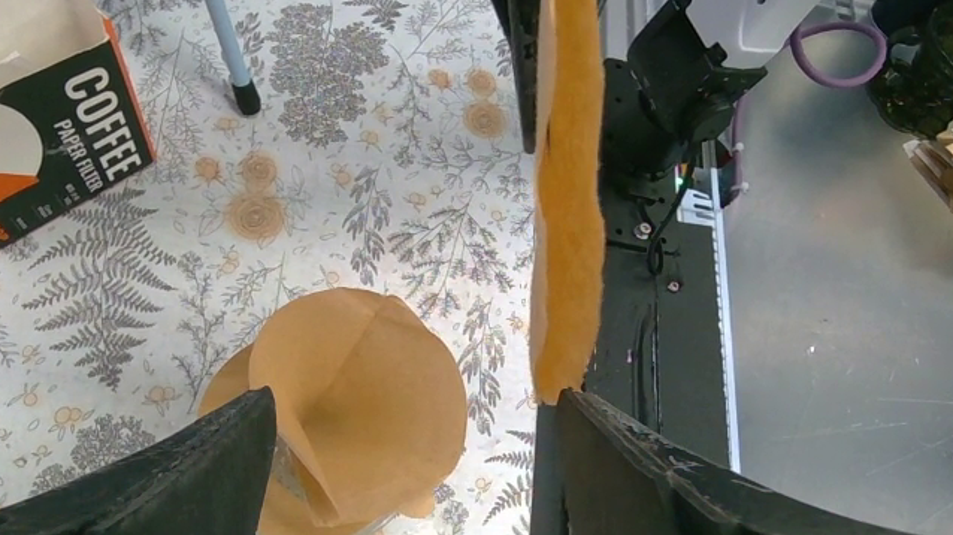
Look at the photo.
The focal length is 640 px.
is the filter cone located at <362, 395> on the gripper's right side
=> no
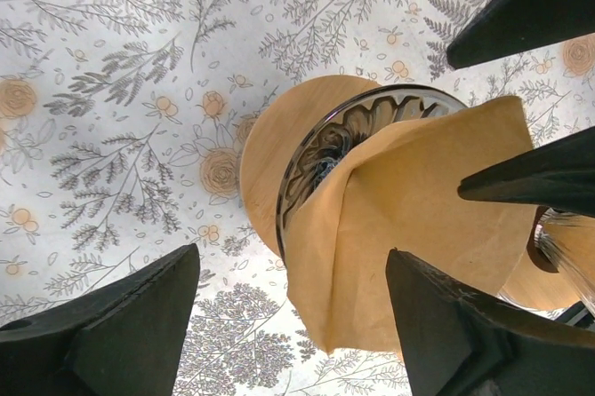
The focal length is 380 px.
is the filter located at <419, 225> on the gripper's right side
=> yes
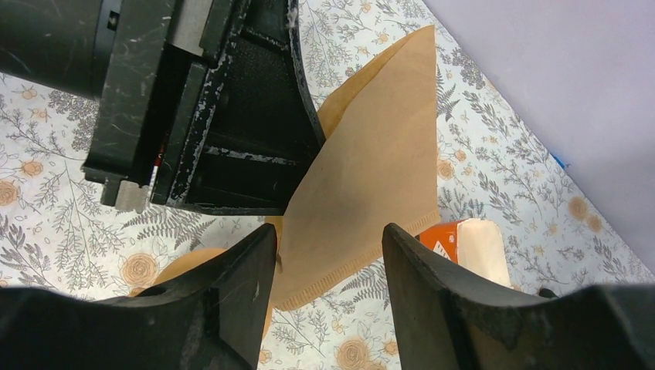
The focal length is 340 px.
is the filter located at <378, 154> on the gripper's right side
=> yes
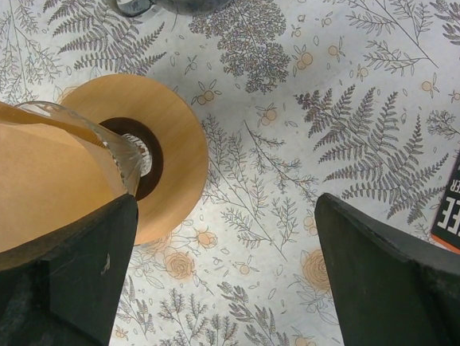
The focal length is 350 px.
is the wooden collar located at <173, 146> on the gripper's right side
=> no
